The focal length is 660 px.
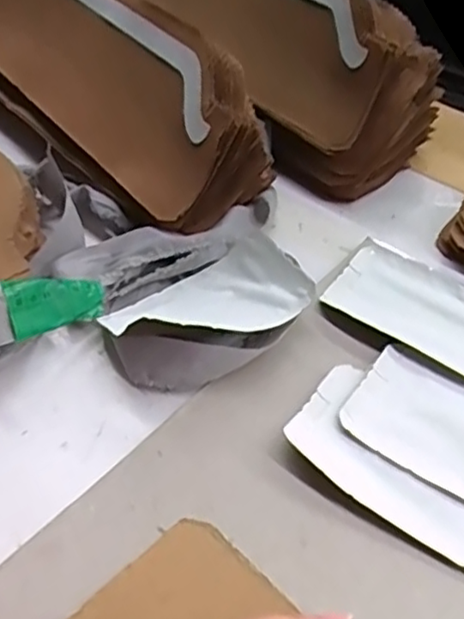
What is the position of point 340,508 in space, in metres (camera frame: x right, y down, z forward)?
(0.051, 0.094, 0.316)

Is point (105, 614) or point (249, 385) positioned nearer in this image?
point (105, 614)

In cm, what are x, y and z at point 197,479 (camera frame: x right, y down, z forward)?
(-1.6, 8.2, 32.6)

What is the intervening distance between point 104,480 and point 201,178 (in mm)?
178

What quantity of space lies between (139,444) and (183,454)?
0.024m

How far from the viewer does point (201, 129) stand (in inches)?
15.44

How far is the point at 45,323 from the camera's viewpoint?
0.368 metres

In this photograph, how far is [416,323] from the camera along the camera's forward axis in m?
0.387

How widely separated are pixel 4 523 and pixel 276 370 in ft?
0.499

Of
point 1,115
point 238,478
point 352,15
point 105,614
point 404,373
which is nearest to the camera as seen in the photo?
point 105,614

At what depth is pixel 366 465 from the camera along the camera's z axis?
328mm

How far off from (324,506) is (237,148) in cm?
21.1

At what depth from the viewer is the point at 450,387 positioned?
0.357 metres

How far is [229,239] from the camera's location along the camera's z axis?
16.28 inches

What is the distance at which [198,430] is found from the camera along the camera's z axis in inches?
13.50

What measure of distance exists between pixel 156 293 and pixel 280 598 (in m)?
0.188

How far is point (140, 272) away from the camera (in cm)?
40.3

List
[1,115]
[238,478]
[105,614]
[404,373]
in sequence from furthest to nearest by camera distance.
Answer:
[1,115] → [404,373] → [238,478] → [105,614]

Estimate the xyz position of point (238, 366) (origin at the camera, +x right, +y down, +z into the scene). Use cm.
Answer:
(0.4, 3.1, 36.1)

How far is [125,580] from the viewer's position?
29.7 cm

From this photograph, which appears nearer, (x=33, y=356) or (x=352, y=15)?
(x=33, y=356)

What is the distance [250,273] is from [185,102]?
0.113 m

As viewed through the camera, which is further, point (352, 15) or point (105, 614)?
point (352, 15)
